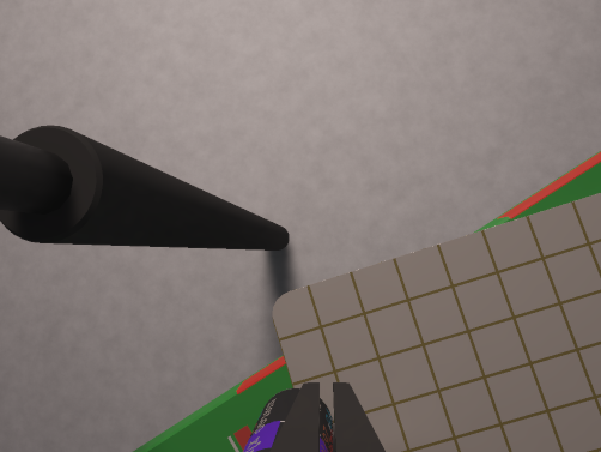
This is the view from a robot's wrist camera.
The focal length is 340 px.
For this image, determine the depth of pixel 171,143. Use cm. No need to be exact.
130 centimetres
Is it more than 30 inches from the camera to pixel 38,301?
yes
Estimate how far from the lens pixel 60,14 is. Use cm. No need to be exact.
139 centimetres
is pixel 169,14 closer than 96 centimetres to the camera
no
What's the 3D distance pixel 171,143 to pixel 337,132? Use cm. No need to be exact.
61 centimetres
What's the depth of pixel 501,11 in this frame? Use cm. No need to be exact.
119 centimetres
